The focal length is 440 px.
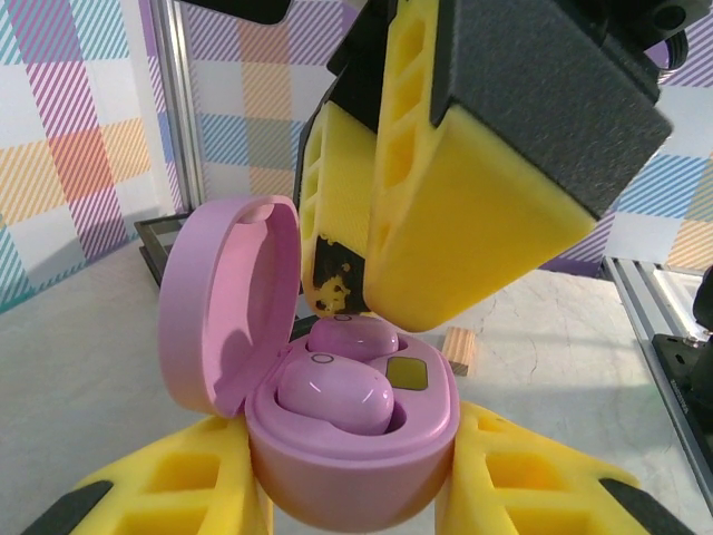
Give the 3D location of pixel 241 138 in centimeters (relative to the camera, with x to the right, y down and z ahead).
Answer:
(-19.7, -23.5, 78.8)

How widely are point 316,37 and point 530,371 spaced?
1.860 ft

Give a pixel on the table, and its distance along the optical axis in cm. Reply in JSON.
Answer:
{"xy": [557, 323], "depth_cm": 51.7}

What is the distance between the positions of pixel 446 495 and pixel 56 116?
0.685m

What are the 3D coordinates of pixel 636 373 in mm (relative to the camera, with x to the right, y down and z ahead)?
(292, 107, 442)

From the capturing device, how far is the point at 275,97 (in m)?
0.734

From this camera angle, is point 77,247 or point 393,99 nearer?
point 393,99

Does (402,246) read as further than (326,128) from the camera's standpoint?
No

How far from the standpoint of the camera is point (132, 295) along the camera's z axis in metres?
0.547

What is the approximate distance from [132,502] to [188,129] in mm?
825

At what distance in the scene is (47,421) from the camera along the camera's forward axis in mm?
369

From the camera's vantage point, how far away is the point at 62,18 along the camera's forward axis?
22.06 inches

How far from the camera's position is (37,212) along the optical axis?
1.857ft

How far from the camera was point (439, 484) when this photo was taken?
0.070 m

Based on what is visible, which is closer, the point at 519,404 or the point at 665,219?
the point at 519,404

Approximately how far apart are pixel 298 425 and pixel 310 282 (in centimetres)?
5.0

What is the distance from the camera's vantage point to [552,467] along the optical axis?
64 millimetres

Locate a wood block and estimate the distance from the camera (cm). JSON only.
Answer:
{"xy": [457, 349], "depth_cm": 44.7}

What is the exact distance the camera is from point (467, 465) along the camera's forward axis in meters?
0.064
